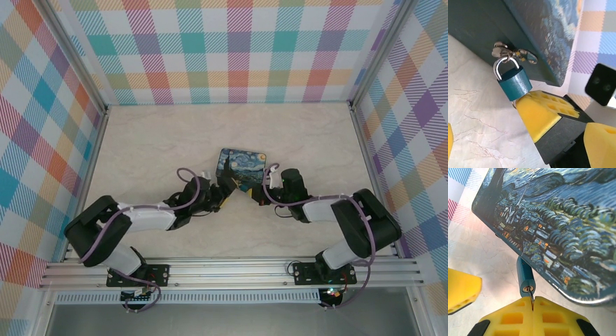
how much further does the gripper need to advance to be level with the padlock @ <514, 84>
5.3 cm
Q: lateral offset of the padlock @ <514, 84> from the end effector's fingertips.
0.3 cm to the left
